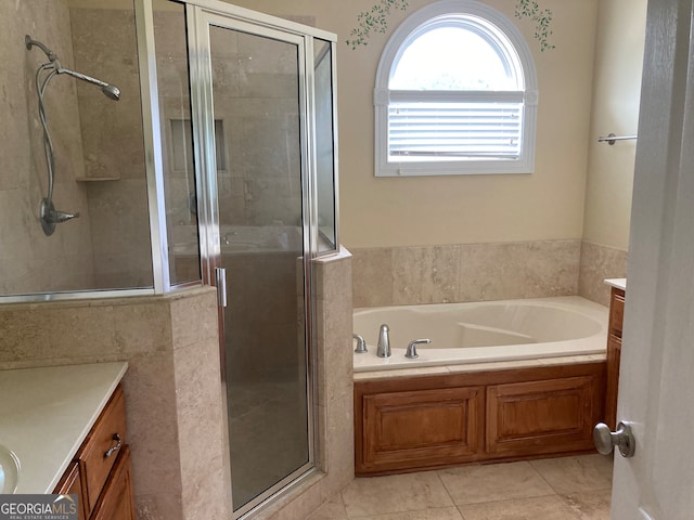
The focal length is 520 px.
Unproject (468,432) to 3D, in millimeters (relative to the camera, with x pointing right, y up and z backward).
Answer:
(600, -850, -2543)

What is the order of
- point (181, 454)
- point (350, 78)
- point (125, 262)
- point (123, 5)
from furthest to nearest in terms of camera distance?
point (350, 78) > point (123, 5) > point (125, 262) > point (181, 454)

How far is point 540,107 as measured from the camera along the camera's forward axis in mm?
3436

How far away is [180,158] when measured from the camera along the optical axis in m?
1.76

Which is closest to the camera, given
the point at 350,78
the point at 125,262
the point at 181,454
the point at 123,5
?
the point at 181,454

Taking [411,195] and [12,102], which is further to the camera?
[411,195]

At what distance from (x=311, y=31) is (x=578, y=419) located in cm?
226

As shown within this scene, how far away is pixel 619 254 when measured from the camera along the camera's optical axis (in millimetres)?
3203

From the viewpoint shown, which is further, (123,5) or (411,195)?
(411,195)

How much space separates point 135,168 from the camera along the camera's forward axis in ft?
7.07

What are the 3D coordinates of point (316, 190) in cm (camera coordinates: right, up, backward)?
(-13, 30, -220)

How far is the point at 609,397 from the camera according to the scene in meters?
2.60

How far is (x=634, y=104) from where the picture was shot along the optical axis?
306cm

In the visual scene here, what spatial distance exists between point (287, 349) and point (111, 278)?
0.78m

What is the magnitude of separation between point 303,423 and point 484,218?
6.34 ft

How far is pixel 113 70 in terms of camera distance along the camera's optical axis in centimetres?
237

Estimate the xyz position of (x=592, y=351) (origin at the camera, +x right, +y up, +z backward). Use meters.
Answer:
(1.26, -0.47, -2.65)

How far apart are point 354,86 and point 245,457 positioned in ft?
7.36

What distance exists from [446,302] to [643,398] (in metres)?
2.66

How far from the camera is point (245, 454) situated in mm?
2105

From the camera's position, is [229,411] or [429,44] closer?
[229,411]

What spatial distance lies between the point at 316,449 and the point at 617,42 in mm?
2982

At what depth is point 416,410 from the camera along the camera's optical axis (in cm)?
248
